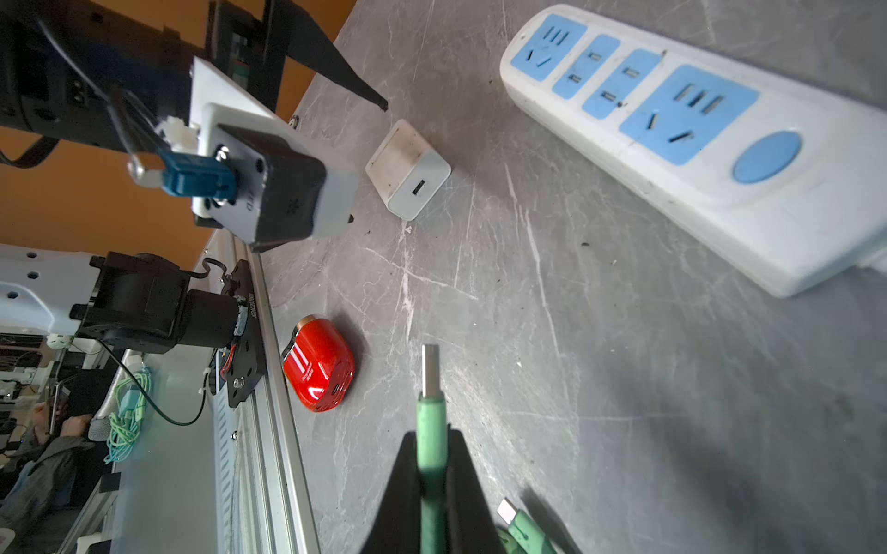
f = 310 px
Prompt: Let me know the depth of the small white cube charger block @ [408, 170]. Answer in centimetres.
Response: roughly 22.9 cm

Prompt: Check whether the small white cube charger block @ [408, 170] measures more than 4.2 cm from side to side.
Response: yep

